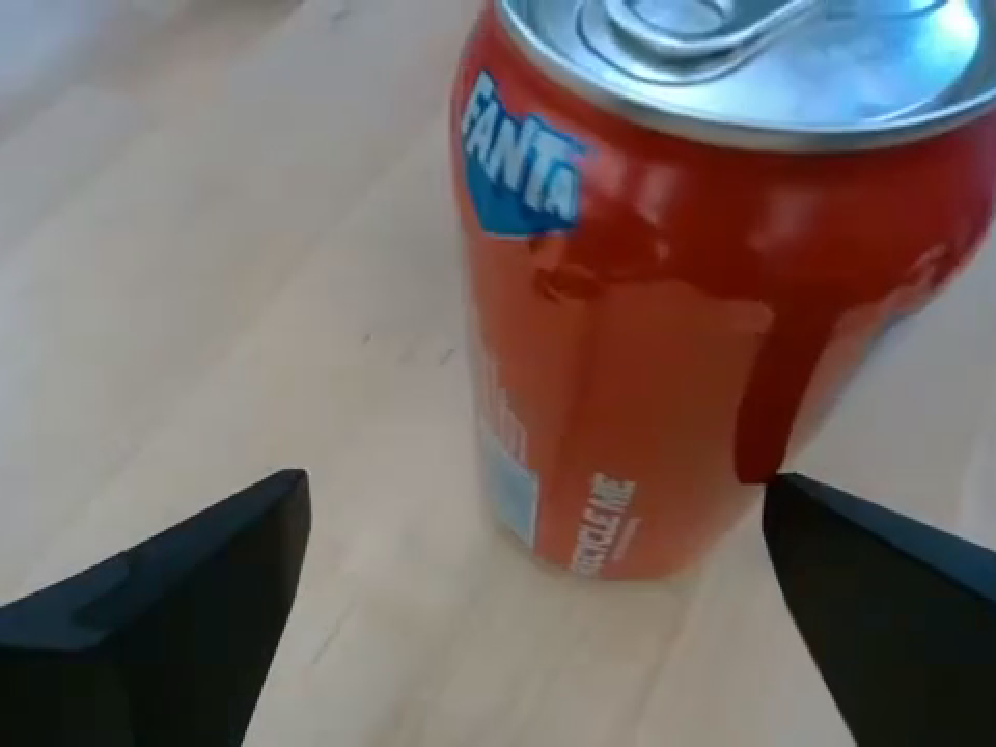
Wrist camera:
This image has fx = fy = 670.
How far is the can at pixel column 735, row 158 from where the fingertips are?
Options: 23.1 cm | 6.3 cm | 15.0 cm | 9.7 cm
6.3 cm
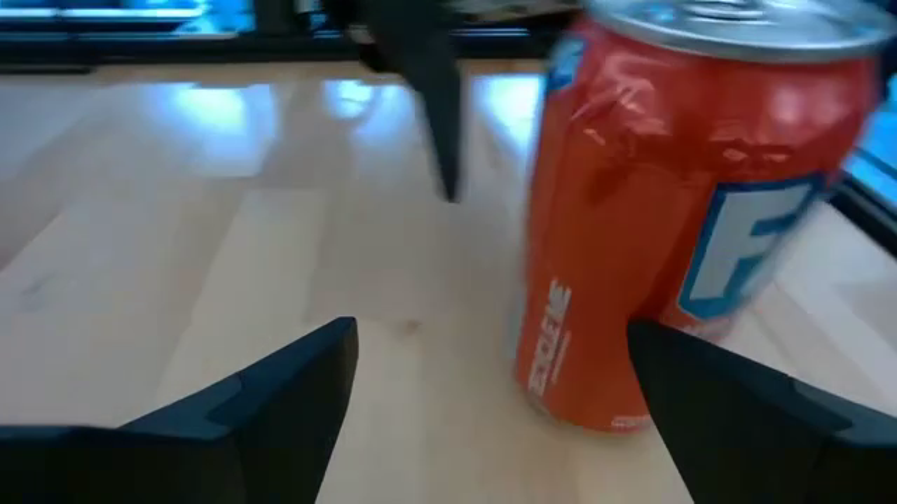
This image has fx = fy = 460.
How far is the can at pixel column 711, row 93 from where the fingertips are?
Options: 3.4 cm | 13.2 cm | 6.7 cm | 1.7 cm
6.7 cm
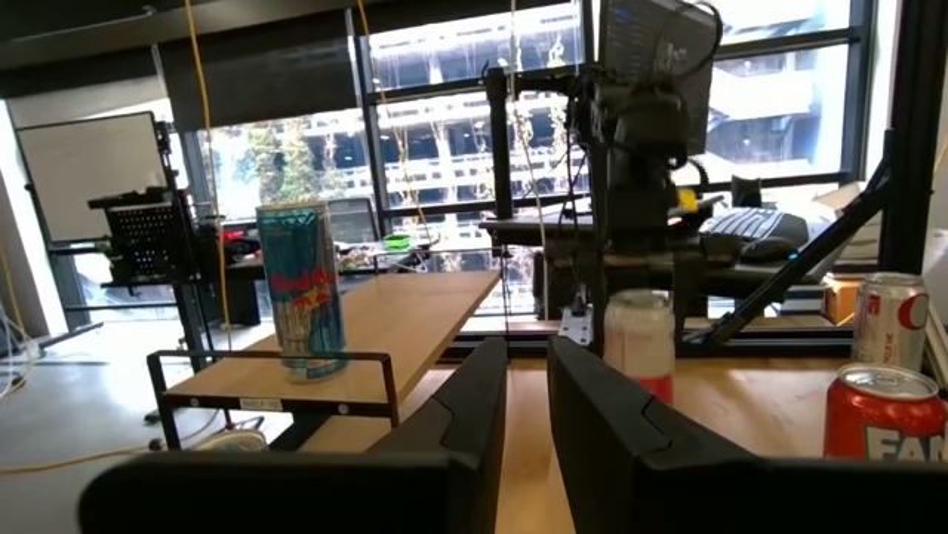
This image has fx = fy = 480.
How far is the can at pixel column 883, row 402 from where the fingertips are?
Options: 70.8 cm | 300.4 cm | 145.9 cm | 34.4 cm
34.4 cm
